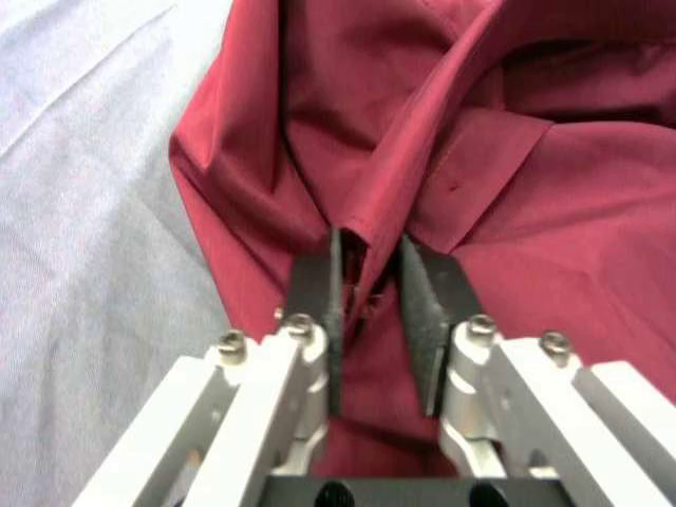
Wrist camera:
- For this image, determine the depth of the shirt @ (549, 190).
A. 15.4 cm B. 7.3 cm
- A.
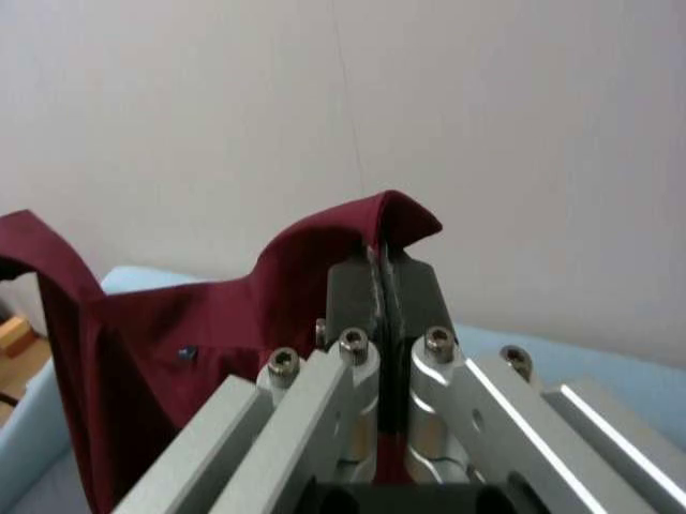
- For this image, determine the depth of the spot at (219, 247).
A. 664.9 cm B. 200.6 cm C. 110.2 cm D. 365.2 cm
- C.
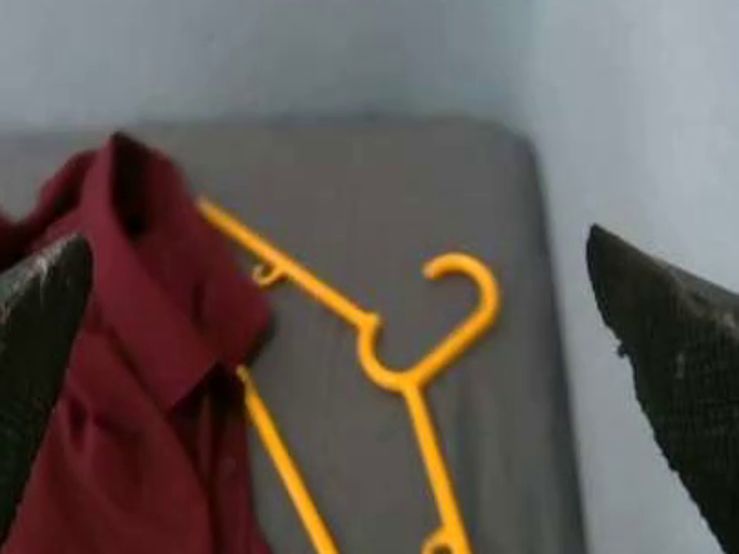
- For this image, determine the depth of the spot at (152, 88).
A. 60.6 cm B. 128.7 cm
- A.
